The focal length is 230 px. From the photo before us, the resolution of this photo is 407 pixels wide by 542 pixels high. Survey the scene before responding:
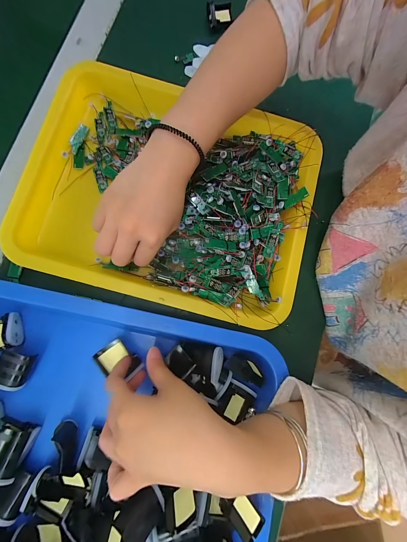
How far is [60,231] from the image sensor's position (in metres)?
0.270

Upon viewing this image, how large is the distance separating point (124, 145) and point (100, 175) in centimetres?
5.1

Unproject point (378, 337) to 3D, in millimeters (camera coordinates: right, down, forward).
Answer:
(169, 63, 230)

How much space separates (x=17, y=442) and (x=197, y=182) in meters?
0.330

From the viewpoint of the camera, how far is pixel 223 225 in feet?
0.901

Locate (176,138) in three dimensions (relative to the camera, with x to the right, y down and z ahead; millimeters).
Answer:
(-24, -117, 196)

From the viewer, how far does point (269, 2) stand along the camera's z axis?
0.187 metres

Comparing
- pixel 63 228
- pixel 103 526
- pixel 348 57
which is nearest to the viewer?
pixel 348 57

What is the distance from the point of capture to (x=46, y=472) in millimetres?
230

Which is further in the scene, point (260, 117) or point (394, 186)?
point (260, 117)

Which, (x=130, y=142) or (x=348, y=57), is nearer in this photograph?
(x=348, y=57)

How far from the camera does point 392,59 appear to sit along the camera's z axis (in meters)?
0.171

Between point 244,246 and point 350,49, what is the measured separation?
18.6cm

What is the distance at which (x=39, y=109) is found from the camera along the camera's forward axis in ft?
2.987

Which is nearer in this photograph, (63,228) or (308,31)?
(308,31)

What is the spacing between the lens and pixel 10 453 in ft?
0.734

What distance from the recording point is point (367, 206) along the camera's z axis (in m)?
0.220

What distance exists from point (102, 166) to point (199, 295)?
202 mm

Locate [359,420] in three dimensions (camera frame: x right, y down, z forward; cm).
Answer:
(14.6, 13.9, 22.5)

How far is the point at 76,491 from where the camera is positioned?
234mm

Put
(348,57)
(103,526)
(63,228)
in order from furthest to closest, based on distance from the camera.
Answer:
(63,228) > (103,526) > (348,57)

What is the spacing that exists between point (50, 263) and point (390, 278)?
33.5cm
